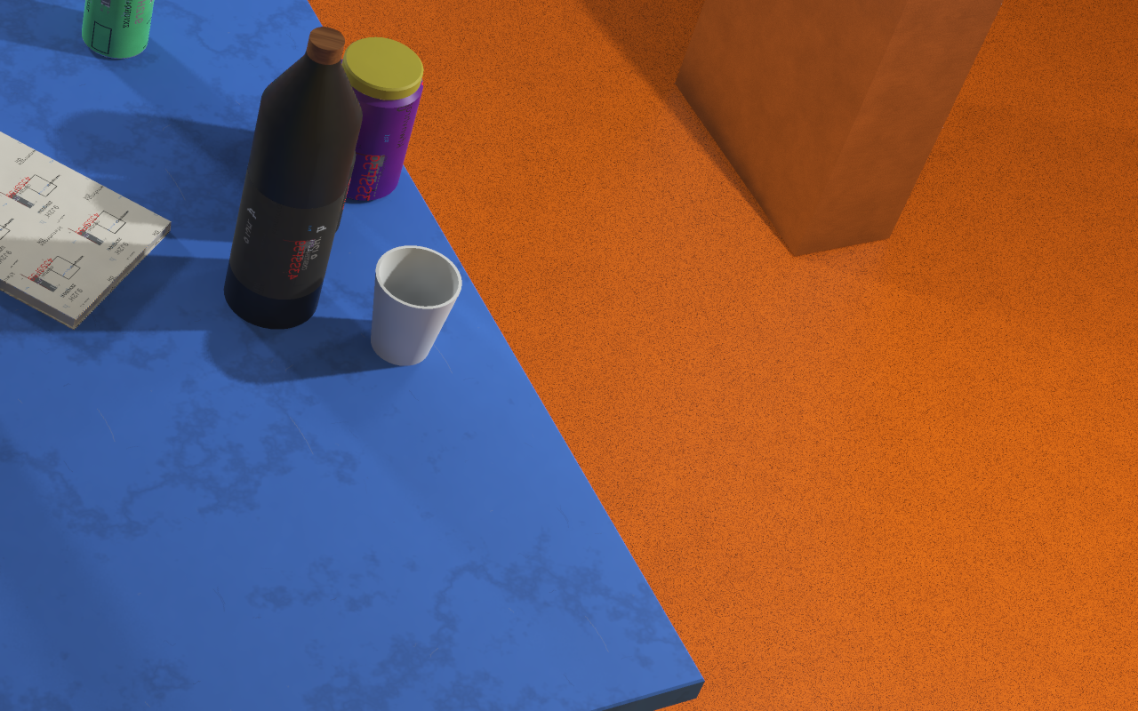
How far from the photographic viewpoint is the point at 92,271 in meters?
2.099

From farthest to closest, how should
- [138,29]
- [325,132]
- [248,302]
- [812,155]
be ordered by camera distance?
1. [812,155]
2. [138,29]
3. [248,302]
4. [325,132]

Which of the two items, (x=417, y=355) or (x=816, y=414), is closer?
(x=417, y=355)

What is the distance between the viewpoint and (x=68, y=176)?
217.4 cm

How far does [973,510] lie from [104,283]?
1.508m

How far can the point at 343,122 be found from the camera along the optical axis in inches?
77.48

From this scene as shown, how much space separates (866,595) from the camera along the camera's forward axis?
3054mm

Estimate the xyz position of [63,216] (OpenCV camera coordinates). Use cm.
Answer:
(-46.5, -12.8, 213.7)

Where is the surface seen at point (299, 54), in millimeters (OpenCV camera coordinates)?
(-278, -310, 2394)

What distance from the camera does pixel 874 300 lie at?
3.453 meters

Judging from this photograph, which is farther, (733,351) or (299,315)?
(733,351)

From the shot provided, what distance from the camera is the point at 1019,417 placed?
3.358 meters

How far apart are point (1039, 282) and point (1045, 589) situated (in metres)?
0.617

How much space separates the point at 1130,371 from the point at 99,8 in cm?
181.6

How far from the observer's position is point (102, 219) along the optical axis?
2146 millimetres

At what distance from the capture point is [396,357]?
2.123 m

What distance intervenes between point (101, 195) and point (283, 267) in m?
0.220
